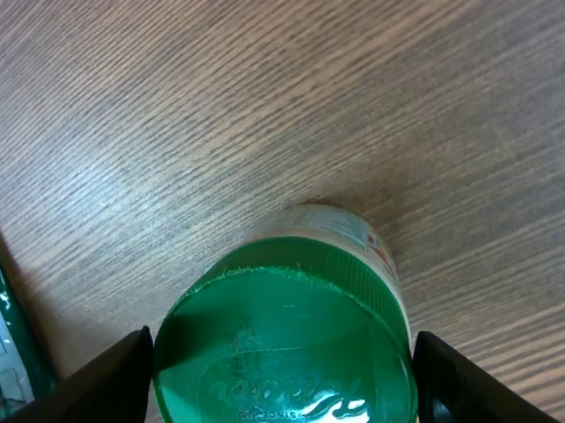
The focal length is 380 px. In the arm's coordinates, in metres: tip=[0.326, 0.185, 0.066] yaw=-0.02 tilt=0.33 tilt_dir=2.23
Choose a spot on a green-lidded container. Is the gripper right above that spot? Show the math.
Green-lidded container: pixel (281, 340)
Going straight down, the gripper lands at: (281, 350)
Offset right in the picture ≈ 0.002 m
Offset up in the picture ≈ 0.007 m
Picture right, in the arm's axes = (cos(yaw), sin(yaw)) = (cos(-0.02), sin(-0.02)) = (1.000, -0.020)
Picture up, in the arm's axes = (-sin(yaw), cos(yaw)) = (0.020, 1.000)
Move = offset right × picture right + offset up × picture up = 0.002 × (1.000, -0.020) + 0.007 × (0.020, 1.000) = (0.002, 0.007) m
New position = tip + move = (0.326, 0.185) + (0.002, 0.007) = (0.328, 0.192) m
Length of the move = √(0.002² + 0.007²) = 0.007 m
Lined up (within 0.02 m)? 0.007 < 0.02, so yes
